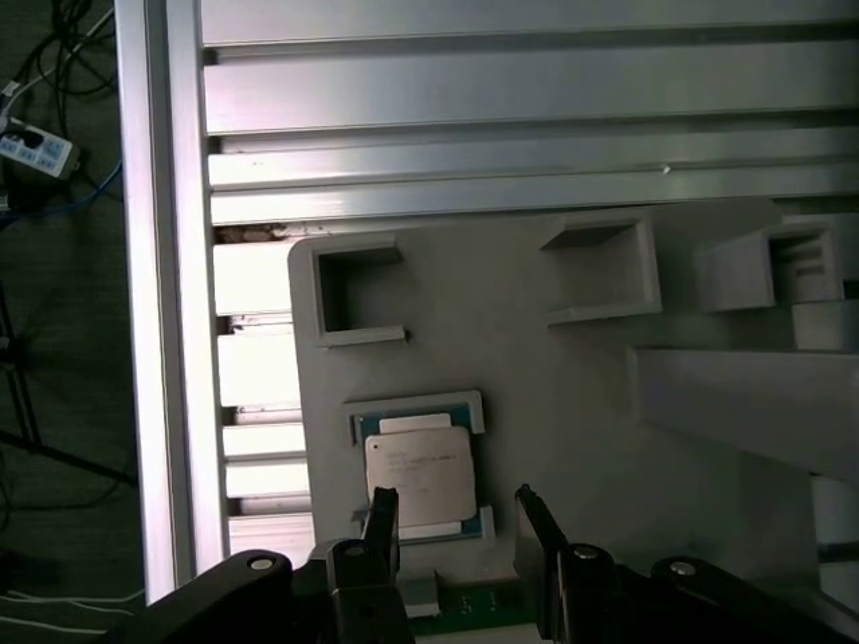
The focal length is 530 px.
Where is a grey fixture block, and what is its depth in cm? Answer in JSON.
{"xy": [780, 264], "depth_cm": 21.5}
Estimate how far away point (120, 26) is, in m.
0.23
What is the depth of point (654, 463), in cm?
23.1
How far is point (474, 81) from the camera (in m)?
0.24
